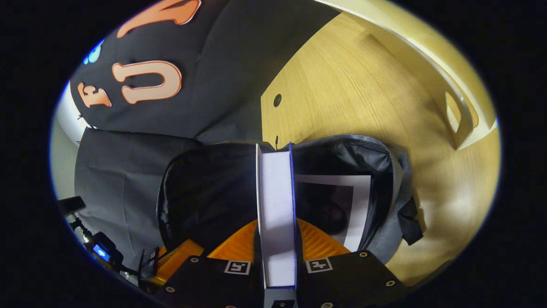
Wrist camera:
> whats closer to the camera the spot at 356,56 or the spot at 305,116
the spot at 356,56
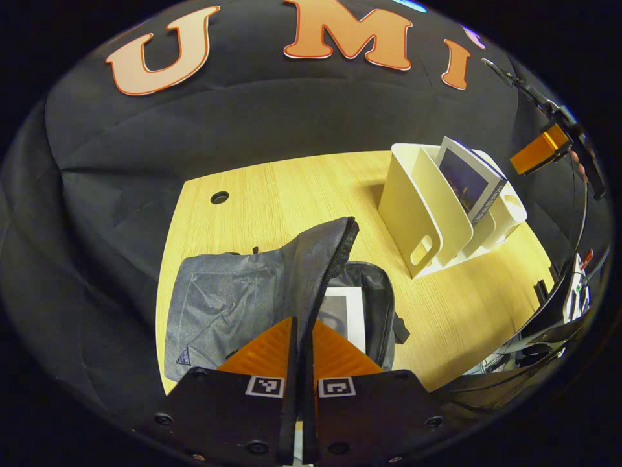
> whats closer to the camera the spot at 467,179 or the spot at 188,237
the spot at 467,179
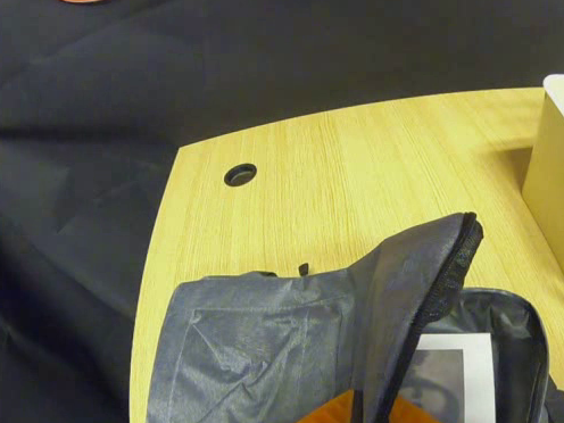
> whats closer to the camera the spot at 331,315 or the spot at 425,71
the spot at 331,315
